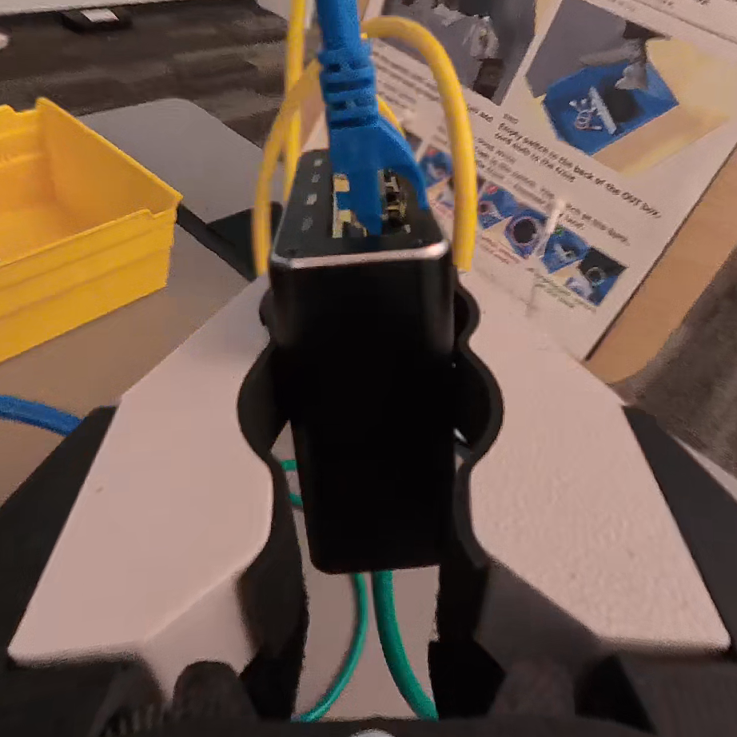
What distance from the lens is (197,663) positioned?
6.4cm

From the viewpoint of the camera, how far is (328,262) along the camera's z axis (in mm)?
97

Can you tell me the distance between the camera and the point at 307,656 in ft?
1.335

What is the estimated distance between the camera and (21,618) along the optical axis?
69mm

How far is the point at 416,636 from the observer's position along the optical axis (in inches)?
16.78

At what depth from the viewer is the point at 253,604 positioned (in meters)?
0.073

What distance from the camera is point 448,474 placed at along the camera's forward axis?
0.118 meters
